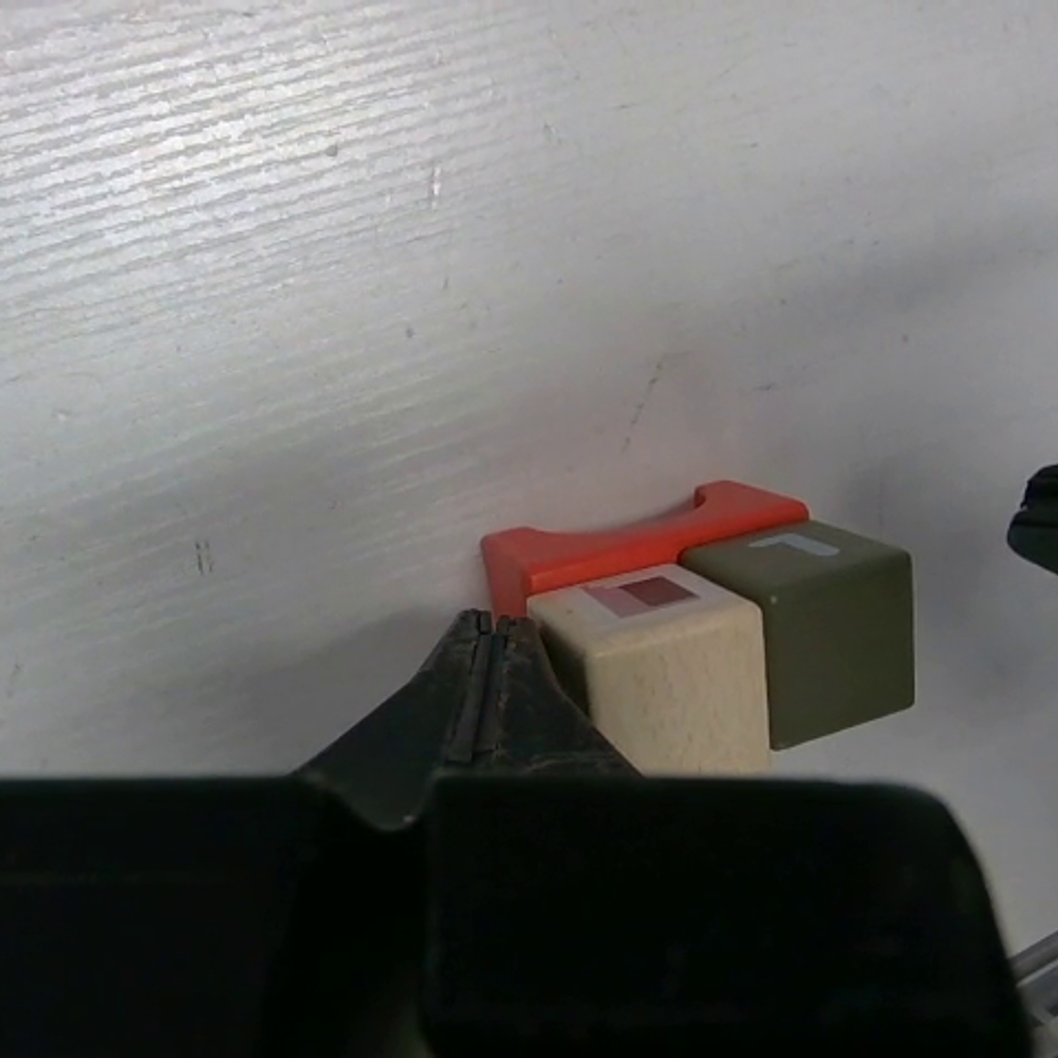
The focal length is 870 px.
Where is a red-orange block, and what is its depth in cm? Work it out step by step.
Pixel: (527, 560)
Edge pixels: (488, 579), (806, 505)
Apparent size = √((806 − 488)² + (579 − 505)²) = 326 px
True size ≈ 6.4 cm
Depth = focal length × true size / apparent size = 870 × 6.4 / 326 = 17.1 cm
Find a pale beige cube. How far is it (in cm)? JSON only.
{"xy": [660, 649], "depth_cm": 12.9}
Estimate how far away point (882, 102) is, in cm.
18.7
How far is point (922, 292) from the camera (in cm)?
20.2
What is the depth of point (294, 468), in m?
0.165
